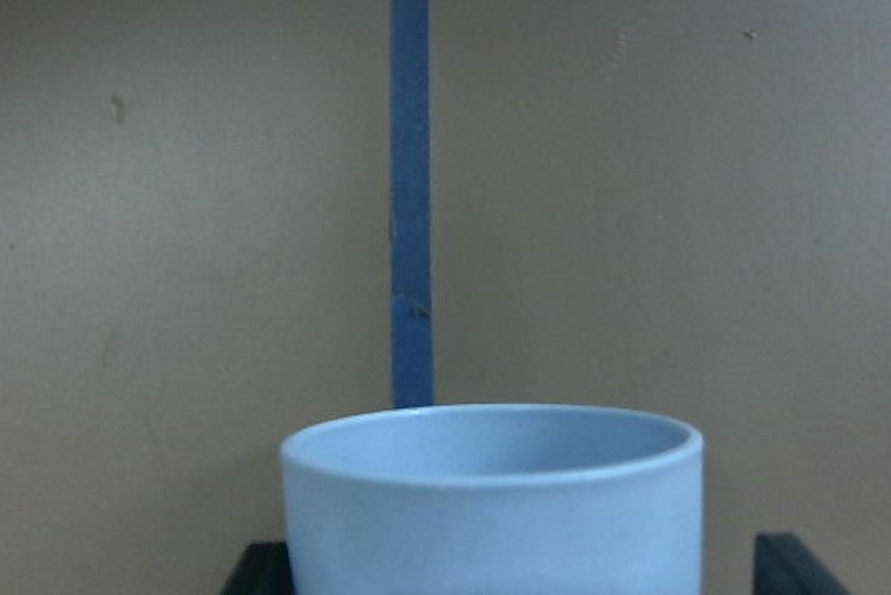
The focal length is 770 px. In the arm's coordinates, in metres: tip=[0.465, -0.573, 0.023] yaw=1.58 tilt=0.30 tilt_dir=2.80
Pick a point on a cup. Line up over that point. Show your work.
Cup: at (468, 538)
Going straight down, the gripper lands at: (516, 556)
Gap right in the picture ≈ -0.014 m
Gap up in the picture ≈ 0.010 m
Picture right, in the arm's axes = (cos(yaw), sin(yaw)) = (cos(1.58), sin(1.58)) = (-0.009, 1.000)
Picture up, in the arm's axes = (-sin(yaw), cos(yaw)) = (-1.000, -0.009)
Move = gap right × picture right + gap up × picture up = -0.014 × (-0.009, 1.000) + 0.010 × (-1.000, -0.009) = (-0.010, -0.014) m
Goal = tip + move = (0.465, -0.573) + (-0.010, -0.014) = (0.455, -0.587) m
Length of the move = √((-0.010)² + (-0.014)²) = 0.017 m
Lined up to begin with (within 0.02 m)? 0.017 < 0.02, so yes
